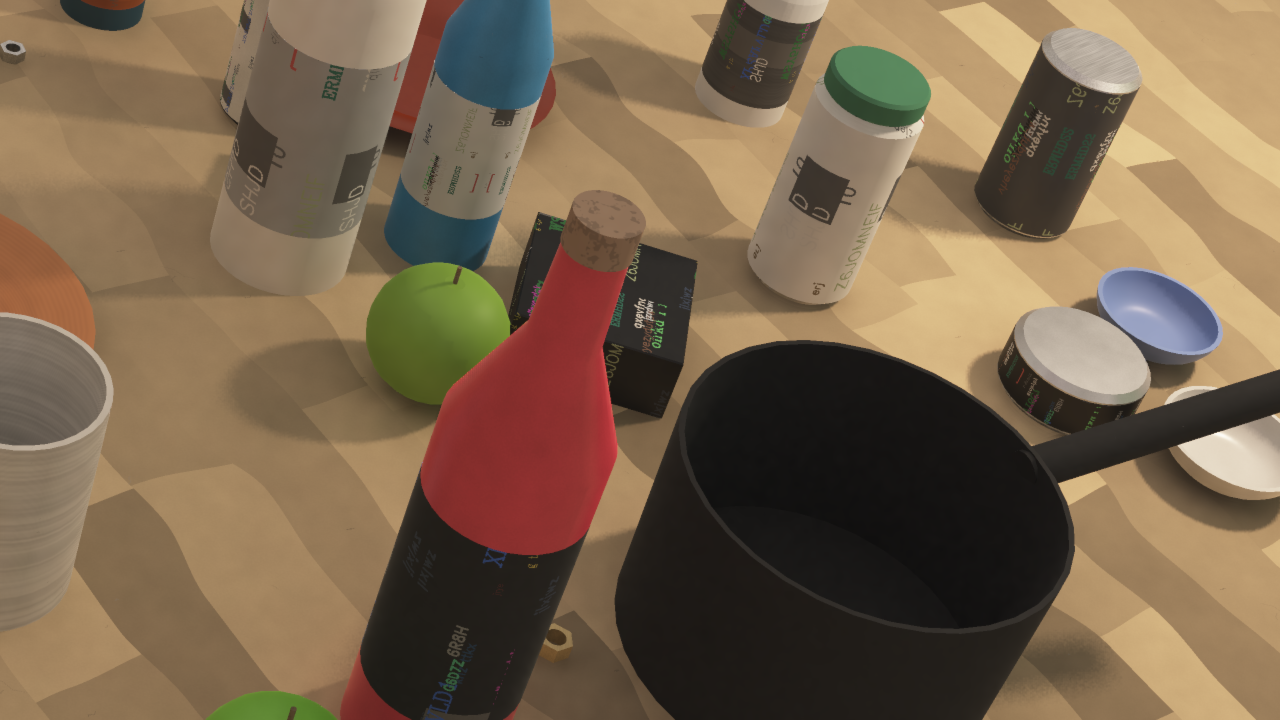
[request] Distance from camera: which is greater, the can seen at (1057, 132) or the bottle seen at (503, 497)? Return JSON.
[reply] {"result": "can"}
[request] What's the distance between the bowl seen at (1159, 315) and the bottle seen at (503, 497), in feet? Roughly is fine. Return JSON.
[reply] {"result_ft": 2}
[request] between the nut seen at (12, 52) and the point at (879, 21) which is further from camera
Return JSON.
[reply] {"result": "point at (879, 21)"}
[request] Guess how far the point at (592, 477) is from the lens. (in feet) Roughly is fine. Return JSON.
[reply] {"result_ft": 4}
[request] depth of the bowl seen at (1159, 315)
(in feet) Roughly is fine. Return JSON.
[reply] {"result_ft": 5}
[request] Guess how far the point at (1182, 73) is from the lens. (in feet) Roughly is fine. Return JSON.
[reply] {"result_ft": 6}
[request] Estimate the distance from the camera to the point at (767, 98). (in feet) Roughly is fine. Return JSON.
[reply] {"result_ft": 6}
